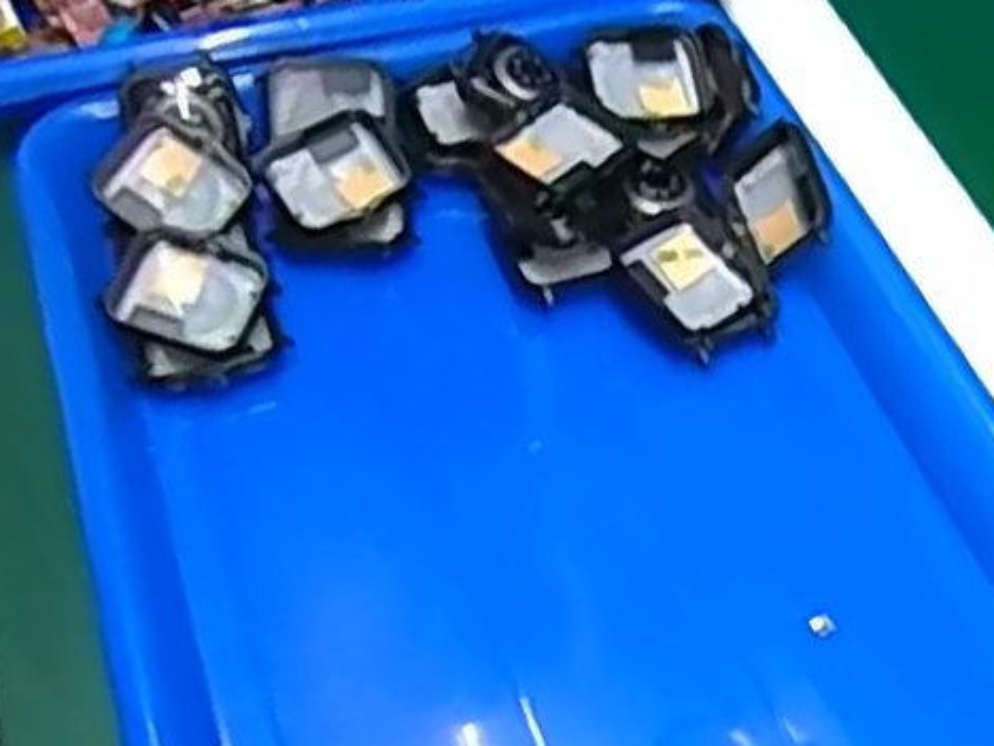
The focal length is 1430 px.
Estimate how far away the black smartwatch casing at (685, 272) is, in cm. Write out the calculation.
Edges: (656, 218), (741, 339)
Real size ~ 4.7 cm
Size in the image = sqrt((741 - 656)**2 + (339 - 218)**2) = 148 px
Depth = focal length * real size / size in the image = 1430 * 4.7 / 148 = 45.4 cm
